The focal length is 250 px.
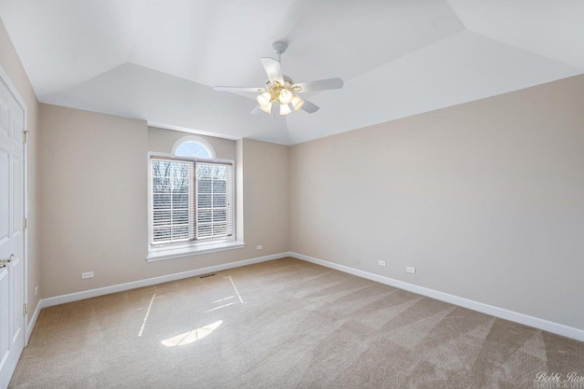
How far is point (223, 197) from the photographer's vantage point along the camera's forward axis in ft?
17.6

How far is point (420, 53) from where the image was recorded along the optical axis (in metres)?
2.89

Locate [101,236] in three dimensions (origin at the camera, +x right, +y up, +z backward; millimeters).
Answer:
(-2789, -611, -3658)

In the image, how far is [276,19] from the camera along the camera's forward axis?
2.38 m

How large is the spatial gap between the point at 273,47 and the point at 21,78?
8.12 ft

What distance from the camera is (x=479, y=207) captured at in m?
3.21

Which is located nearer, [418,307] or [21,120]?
[21,120]

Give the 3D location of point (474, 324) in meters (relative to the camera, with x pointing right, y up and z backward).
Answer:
(2.10, -1.50, -2.88)

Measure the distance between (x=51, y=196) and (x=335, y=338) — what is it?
397cm

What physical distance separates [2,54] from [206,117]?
2.55 metres

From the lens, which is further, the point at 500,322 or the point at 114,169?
the point at 114,169

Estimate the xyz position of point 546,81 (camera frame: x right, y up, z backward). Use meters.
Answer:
(2.77, 1.23, -2.71)

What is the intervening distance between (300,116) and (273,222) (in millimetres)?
2427

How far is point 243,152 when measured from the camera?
5259 mm

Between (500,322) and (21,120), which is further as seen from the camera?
(500,322)

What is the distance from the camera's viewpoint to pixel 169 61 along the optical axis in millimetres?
3009

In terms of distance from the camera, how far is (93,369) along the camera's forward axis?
6.96 feet

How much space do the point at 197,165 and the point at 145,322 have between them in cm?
292

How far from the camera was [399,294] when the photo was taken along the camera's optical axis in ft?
12.3

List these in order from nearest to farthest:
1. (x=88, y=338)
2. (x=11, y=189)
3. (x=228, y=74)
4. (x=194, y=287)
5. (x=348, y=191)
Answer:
(x=11, y=189)
(x=88, y=338)
(x=228, y=74)
(x=194, y=287)
(x=348, y=191)

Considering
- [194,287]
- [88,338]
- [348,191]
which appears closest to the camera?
[88,338]

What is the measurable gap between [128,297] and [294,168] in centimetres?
395

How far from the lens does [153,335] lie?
2650 millimetres
